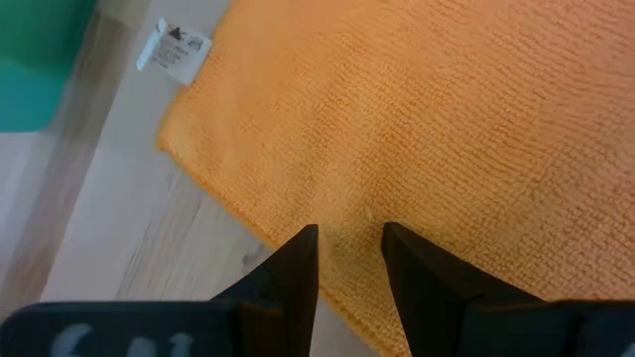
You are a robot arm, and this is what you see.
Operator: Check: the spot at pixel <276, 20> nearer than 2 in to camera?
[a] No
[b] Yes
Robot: a
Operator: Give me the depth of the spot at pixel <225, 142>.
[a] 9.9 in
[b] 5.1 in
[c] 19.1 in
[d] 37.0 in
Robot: b
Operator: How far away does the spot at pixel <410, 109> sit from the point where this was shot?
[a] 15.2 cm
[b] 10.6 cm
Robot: b
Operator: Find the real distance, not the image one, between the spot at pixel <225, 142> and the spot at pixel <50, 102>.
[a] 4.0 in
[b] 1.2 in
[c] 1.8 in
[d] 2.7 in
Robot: a
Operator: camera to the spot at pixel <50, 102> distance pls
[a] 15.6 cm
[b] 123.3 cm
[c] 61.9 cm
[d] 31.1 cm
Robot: a
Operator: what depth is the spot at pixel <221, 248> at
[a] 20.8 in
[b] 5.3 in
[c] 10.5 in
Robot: b
